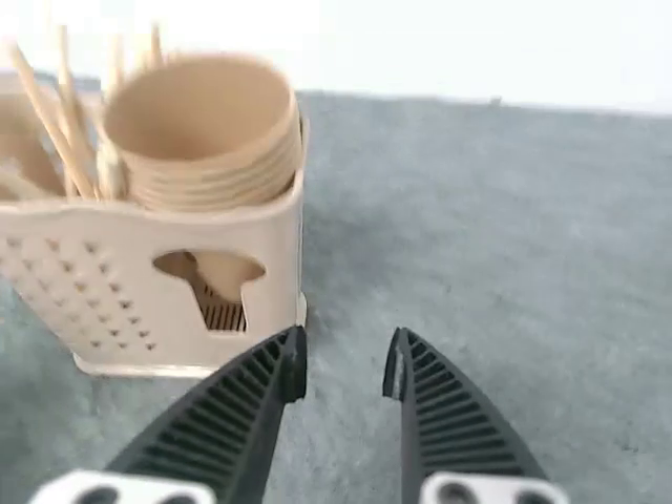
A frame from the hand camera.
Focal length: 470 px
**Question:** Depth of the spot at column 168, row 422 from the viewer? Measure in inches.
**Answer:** Around 3.5 in.

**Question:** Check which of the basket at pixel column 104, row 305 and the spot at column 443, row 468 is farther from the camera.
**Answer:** It would be the basket at pixel column 104, row 305.

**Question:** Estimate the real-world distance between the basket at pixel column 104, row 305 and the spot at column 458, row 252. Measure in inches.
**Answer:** The distance is about 9.5 in.

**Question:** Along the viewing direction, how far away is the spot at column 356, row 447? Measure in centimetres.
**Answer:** The depth is 27.2 cm.

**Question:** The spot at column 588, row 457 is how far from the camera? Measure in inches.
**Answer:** 10.8 in from the camera.

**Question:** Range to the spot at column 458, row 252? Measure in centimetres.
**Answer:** 36.0 cm from the camera.

